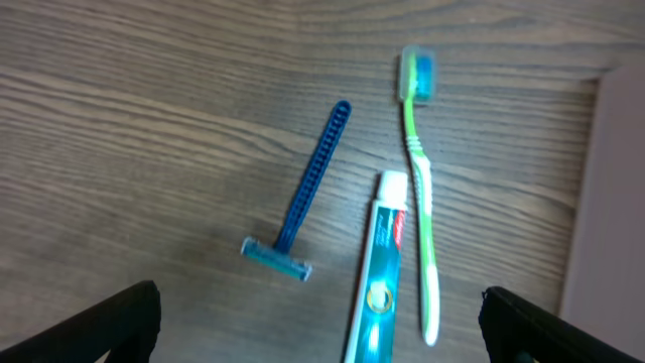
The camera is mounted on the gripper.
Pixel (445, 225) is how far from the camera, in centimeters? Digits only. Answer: 21.4
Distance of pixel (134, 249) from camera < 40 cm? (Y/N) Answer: Y.
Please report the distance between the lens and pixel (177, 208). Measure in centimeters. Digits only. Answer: 20.9
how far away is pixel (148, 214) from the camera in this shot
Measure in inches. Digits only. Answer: 8.2
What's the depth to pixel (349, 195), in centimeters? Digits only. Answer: 21.3
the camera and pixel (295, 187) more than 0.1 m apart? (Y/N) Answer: Y.
